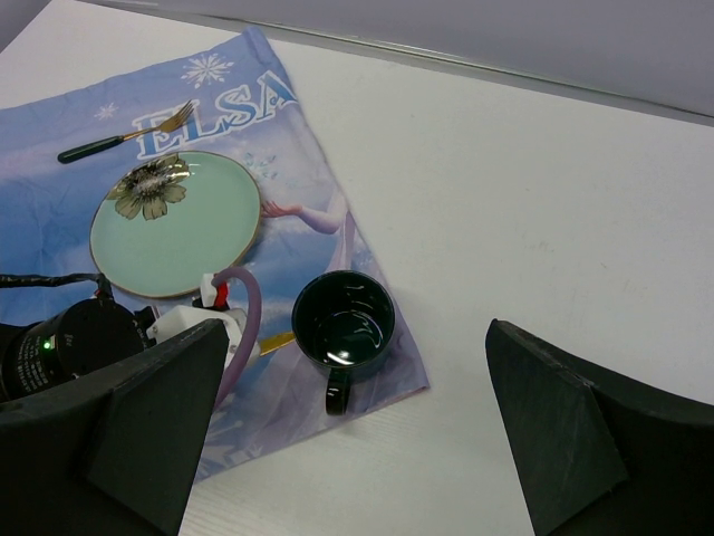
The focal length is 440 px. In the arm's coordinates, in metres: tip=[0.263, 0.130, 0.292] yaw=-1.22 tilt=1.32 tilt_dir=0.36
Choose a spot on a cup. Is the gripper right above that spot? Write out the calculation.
Cup: pixel (343, 324)
Spot straight below the gripper: (372, 430)
Gap right in the image ≈ -0.028 m
Gap up in the image ≈ 0.100 m
Image right, in the arm's axes = (cos(yaw), sin(yaw)) = (cos(-1.22), sin(-1.22)) = (0.344, -0.939)
Image up, in the arm's axes = (-sin(yaw), cos(yaw)) = (0.939, 0.344)
Move = gap right × image right + gap up × image up = -0.028 × (0.344, -0.939) + 0.100 × (0.939, 0.344) = (0.084, 0.061) m
Goal = tip + move = (0.263, 0.130) + (0.084, 0.061) = (0.347, 0.191) m
Distance to move = √(0.084² + 0.061²) = 0.104 m
Lined up (within 0.02 m)? 0.104 ≥ 0.02, so no
